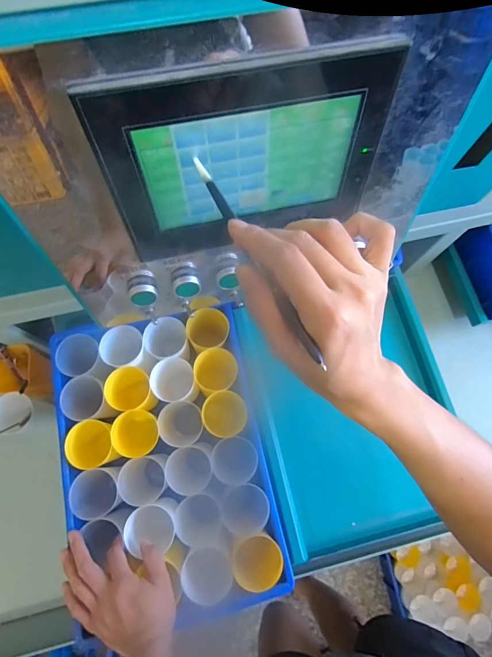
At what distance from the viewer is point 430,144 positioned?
0.988 feet

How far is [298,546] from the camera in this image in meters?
0.535

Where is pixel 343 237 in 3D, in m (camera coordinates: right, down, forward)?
(0.059, -0.055, 0.218)

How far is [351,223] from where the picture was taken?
234mm

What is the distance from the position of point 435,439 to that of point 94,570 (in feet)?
1.371

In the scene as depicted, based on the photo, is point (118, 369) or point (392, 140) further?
point (118, 369)

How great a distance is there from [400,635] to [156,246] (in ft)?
2.099

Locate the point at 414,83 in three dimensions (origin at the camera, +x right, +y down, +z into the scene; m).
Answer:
(0.117, -0.170, 0.250)

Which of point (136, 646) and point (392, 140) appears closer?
point (392, 140)

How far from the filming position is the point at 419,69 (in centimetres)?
24.4

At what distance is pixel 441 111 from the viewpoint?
27.4 centimetres

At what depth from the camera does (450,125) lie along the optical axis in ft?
0.945

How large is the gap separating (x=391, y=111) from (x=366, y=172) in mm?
46

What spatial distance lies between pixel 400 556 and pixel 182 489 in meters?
0.807

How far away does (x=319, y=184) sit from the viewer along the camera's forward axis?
299 mm

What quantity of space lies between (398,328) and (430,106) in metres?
0.448

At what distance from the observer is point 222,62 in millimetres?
210

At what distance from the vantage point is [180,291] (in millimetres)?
368

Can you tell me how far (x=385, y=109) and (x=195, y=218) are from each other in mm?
161

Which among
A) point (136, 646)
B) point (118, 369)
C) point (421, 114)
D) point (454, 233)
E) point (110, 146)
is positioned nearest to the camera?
point (110, 146)

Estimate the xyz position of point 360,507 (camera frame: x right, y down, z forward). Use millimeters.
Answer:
(182, 284, 573)

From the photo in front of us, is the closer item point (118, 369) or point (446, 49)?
point (446, 49)

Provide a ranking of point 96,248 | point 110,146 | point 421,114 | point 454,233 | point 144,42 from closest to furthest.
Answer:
point 144,42 < point 110,146 < point 421,114 < point 454,233 < point 96,248
